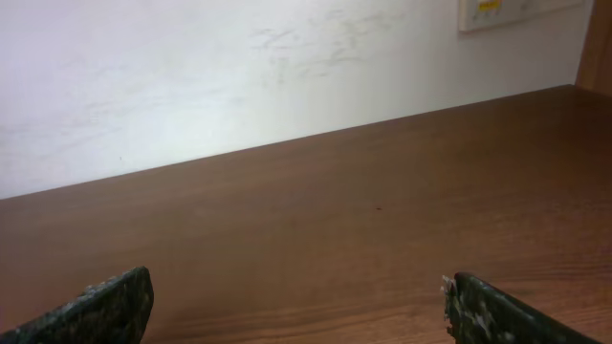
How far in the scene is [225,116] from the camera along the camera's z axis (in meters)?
0.601

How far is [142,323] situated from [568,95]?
0.748 metres

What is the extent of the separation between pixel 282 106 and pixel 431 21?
1.007ft

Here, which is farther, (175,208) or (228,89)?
(228,89)

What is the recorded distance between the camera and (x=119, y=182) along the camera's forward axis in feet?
2.010

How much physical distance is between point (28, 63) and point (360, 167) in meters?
0.598

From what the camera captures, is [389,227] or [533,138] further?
[533,138]

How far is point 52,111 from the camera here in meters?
0.575

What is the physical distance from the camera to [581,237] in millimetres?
294

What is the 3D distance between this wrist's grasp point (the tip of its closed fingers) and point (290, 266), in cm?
24.9

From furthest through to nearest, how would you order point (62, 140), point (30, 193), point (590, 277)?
1. point (30, 193)
2. point (62, 140)
3. point (590, 277)

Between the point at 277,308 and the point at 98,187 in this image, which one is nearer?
the point at 277,308

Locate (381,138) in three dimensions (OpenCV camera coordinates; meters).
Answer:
(0.141, -0.059, 0.561)

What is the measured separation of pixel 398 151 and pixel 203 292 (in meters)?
0.356

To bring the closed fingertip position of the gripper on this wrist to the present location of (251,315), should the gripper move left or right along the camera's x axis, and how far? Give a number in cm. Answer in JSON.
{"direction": "left", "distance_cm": 4.9}

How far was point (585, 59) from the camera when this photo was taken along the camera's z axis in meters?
0.579

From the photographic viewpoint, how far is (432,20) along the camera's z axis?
54.5cm

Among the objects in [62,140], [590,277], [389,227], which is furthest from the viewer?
[62,140]

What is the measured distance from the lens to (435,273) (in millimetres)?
290

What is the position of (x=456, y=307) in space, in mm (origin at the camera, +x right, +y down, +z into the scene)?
(45, 40, 90)

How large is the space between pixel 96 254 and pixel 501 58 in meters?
0.751

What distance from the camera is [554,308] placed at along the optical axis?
24.2cm

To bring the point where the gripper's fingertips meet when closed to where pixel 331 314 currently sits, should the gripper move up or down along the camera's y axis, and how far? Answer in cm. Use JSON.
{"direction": "down", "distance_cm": 9.3}

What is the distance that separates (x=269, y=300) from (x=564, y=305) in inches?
9.71

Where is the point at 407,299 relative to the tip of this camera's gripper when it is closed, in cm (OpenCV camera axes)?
(9.3, 7.9, 17.8)

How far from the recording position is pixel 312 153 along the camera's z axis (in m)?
0.559

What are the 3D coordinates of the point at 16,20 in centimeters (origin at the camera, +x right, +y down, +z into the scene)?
(-46.9, -24.6, 50.5)
